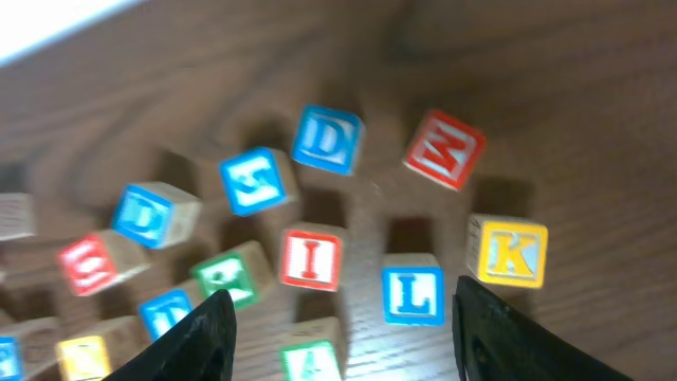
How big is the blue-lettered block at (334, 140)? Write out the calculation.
Physical span: about 3.3 cm
Edge pixels: (298, 131), (358, 147)
Span in pixels = sqrt((358 - 298)^2 + (147 - 131)^2) = 62 px
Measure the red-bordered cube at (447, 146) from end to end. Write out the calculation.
Physical span: about 3.1 cm
Edge pixels: (431, 178), (460, 121)
Span in pixels = sqrt((460 - 431)^2 + (178 - 121)^2) = 64 px
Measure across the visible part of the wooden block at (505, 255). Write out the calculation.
Physical span: about 3.3 cm
Edge pixels: (503, 284), (509, 216)
Span in pixels = sqrt((509 - 503)^2 + (284 - 216)^2) = 68 px
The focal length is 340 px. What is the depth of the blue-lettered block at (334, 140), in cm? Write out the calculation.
Depth = focal length * physical span / span in pixels = 340 * 3.3 / 62 = 18.1 cm
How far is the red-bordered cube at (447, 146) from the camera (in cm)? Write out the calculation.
Depth = focal length * physical span / span in pixels = 340 * 3.1 / 64 = 16.5 cm
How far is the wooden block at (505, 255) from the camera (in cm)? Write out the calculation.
Depth = focal length * physical span / span in pixels = 340 * 3.3 / 68 = 16.5 cm
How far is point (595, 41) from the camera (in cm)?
18.7
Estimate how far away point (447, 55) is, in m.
0.199
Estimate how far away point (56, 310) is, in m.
0.244
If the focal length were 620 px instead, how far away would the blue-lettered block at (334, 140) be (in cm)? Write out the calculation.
Depth = focal length * physical span / span in pixels = 620 * 3.3 / 62 = 33.0 cm
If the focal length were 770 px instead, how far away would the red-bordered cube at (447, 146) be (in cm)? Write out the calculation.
Depth = focal length * physical span / span in pixels = 770 * 3.1 / 64 = 37.3 cm
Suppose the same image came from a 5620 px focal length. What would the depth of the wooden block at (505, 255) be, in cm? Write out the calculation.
Depth = focal length * physical span / span in pixels = 5620 * 3.3 / 68 = 272.7 cm
